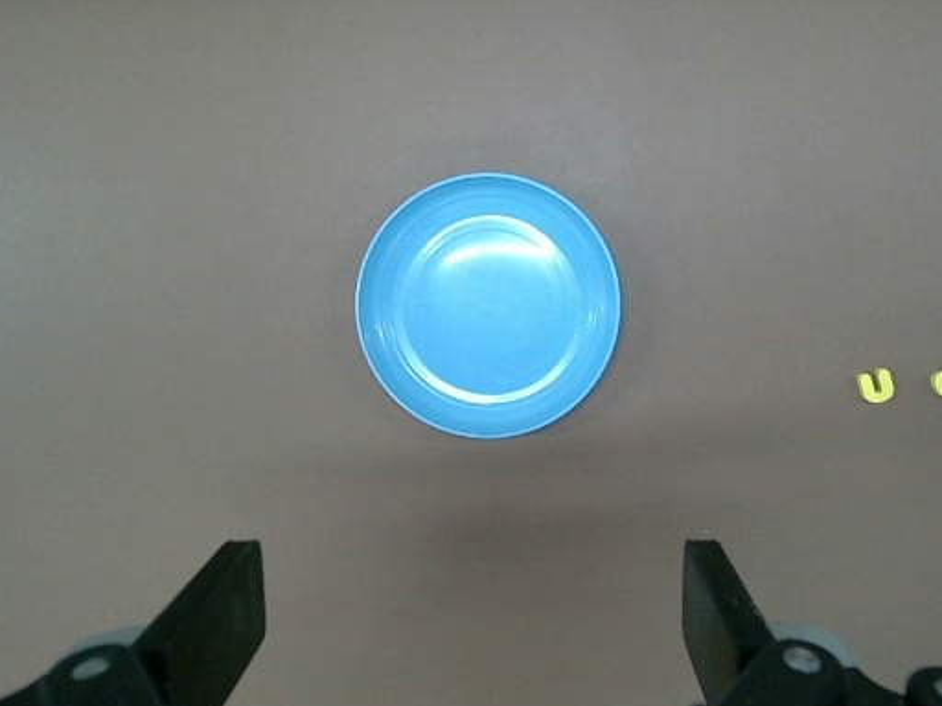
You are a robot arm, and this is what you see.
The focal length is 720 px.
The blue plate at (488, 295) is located 38.8cm from the end effector's fingertips.
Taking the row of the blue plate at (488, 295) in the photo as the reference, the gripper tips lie below it.
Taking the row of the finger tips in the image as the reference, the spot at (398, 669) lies below it.
